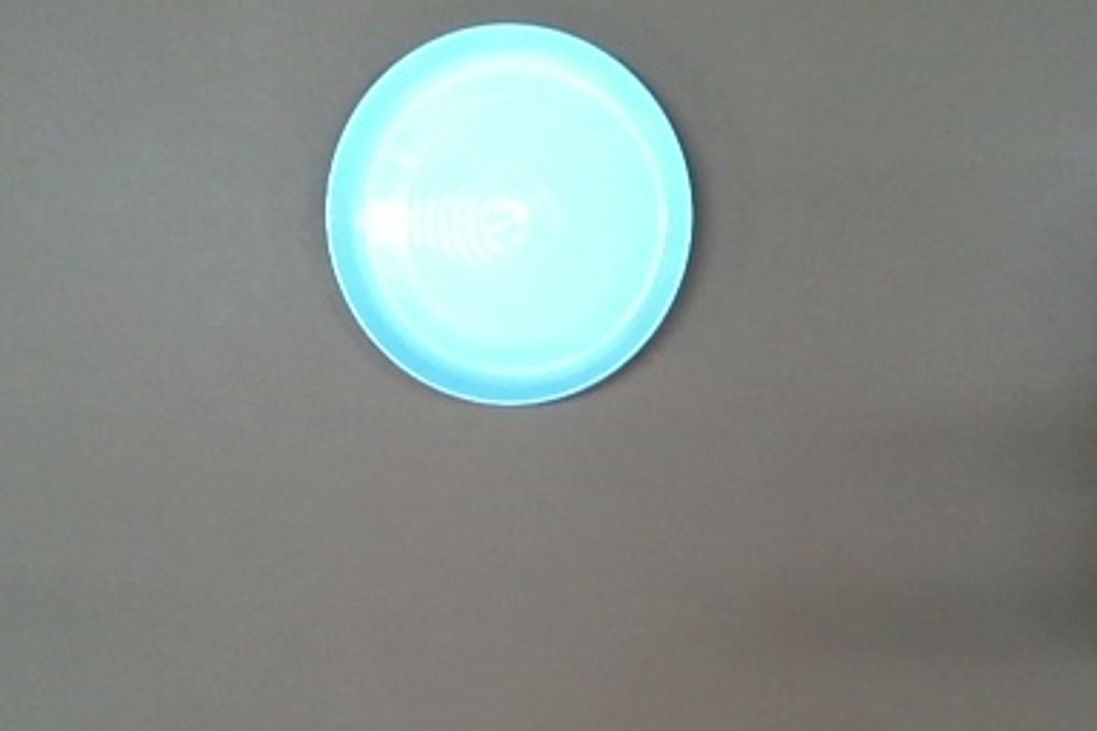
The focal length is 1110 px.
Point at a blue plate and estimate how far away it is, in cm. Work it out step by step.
Location: (509, 184)
Endpoints: (377, 82), (642, 346)
Size in pixels = √((642 - 377)² + (346 - 82)²) = 374 px
Physical size ≈ 18.5 cm
Depth = focal length × physical size / size in pixels = 1110 × 18.5 / 374 = 54.9 cm
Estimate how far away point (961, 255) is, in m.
0.56
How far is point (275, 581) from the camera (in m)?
0.62
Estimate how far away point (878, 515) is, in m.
0.59
